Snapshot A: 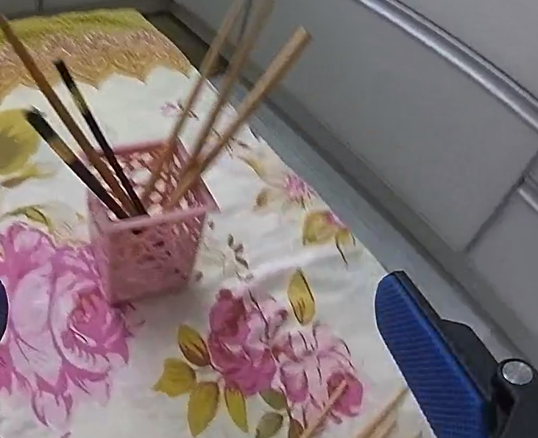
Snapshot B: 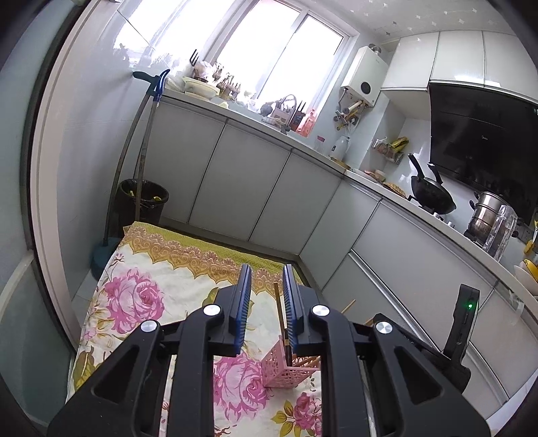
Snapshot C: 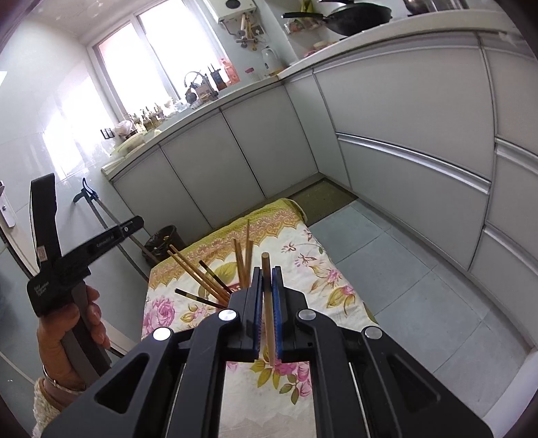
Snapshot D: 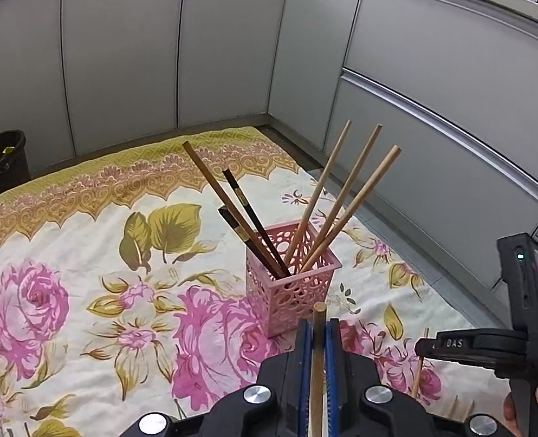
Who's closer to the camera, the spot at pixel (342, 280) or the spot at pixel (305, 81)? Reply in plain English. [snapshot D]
Of the two, the spot at pixel (342, 280) and the spot at pixel (305, 81), the one nearest the camera is the spot at pixel (342, 280).
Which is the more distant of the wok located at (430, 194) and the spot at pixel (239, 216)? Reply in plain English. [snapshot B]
Measured from the camera, the farther of the wok located at (430, 194) and the spot at pixel (239, 216) is the spot at pixel (239, 216).
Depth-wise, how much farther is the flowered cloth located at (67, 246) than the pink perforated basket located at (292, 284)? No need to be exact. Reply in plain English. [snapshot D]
Seen from the camera, the flowered cloth located at (67, 246) lies further off than the pink perforated basket located at (292, 284) by about 11 centimetres.
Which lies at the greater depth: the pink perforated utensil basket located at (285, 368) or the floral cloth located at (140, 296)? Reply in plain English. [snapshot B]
From the camera's viewpoint, the farther of the pink perforated utensil basket located at (285, 368) and the floral cloth located at (140, 296) is the floral cloth.
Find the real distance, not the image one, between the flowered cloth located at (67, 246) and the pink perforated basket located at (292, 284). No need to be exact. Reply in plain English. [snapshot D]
From the flowered cloth located at (67, 246) to the pink perforated basket located at (292, 284) it is 34 centimetres.
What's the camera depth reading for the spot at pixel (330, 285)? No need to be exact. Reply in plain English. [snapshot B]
Seen from the camera, the spot at pixel (330, 285) lies at a depth of 112 centimetres.
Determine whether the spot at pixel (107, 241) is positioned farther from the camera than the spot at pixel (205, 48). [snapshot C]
No
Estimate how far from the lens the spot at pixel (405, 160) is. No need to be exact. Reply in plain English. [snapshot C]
The depth of the spot at pixel (405, 160) is 56 centimetres.
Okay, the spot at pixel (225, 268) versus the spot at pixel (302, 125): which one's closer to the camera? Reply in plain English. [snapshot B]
Of the spot at pixel (225, 268) and the spot at pixel (302, 125), the camera is closer to the spot at pixel (225, 268).
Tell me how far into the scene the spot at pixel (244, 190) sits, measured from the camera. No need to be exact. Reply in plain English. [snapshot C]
Relative to the camera, the spot at pixel (244, 190) sits at a depth of 132 centimetres.
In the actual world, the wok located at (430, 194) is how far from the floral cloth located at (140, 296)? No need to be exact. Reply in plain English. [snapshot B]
The distance of the wok located at (430, 194) from the floral cloth located at (140, 296) is about 127 centimetres.
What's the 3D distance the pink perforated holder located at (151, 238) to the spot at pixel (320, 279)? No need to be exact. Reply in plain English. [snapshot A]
Straight-line distance, the pink perforated holder located at (151, 238) to the spot at pixel (320, 279): 17 centimetres.
